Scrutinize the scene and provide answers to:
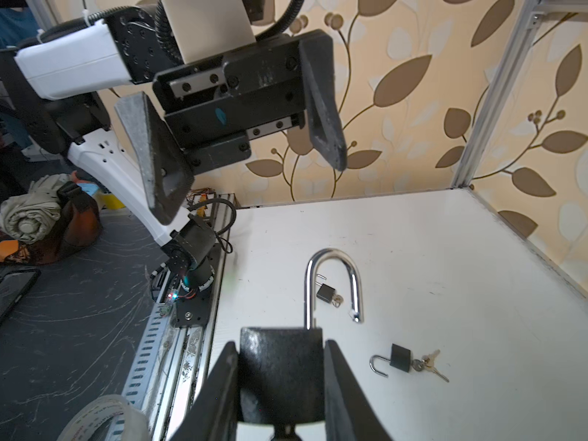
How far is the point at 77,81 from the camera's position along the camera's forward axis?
0.904 ft

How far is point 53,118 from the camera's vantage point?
0.32 meters

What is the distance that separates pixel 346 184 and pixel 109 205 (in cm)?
73.9

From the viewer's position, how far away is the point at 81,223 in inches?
23.17

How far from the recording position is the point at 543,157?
0.58m

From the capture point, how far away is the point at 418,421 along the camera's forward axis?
14.16 inches

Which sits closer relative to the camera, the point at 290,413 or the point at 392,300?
the point at 290,413

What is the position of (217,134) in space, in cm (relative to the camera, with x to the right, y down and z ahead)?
(-5.9, -6.3, 18.8)

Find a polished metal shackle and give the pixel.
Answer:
(332,254)

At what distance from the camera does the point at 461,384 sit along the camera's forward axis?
392 millimetres

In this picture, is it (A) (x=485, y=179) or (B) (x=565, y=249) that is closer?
(B) (x=565, y=249)

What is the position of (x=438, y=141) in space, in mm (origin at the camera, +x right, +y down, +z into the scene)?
(422, -218, 745)

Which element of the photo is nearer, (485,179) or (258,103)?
(258,103)

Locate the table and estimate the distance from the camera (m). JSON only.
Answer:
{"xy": [455, 305], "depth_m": 0.487}

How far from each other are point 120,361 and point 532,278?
79.9cm

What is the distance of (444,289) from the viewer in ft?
1.69

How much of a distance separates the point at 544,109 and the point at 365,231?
460 millimetres

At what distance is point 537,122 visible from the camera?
586 mm

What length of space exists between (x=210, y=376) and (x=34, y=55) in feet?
1.32

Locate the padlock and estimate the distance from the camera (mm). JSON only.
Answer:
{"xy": [280, 366], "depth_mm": 88}
